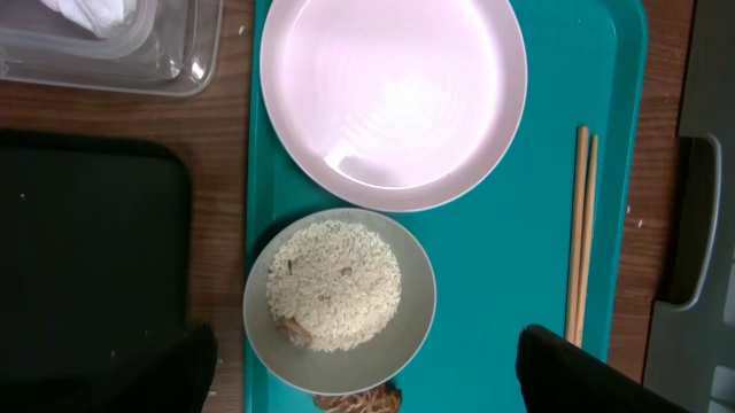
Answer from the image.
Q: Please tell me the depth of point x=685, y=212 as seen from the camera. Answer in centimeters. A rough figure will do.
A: Point x=685, y=212 sits about 34 centimeters away.
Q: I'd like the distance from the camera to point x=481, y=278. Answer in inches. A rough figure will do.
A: Estimated at 12 inches.
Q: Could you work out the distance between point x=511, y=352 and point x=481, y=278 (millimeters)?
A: Best guess: 75 millimeters.
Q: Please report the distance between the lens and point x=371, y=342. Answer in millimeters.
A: Somewhere near 267 millimeters.
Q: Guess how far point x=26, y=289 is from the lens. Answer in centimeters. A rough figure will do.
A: 23 centimeters from the camera.
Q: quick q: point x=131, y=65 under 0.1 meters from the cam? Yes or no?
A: no
